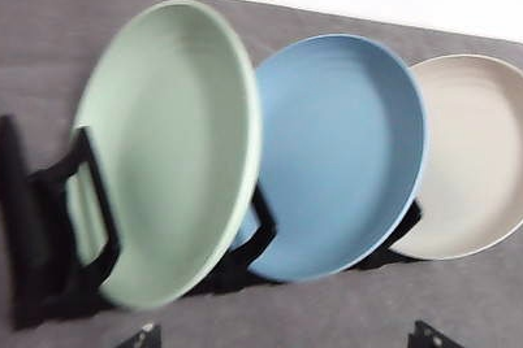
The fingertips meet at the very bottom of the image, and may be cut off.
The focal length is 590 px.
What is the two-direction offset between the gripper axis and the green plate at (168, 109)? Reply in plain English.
8.5 cm left and 0.1 cm up to line up with the green plate at (168, 109).

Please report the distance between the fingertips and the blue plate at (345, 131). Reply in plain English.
That's about 36.2 cm.

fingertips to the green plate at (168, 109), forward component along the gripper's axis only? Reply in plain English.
About 30.9 cm.

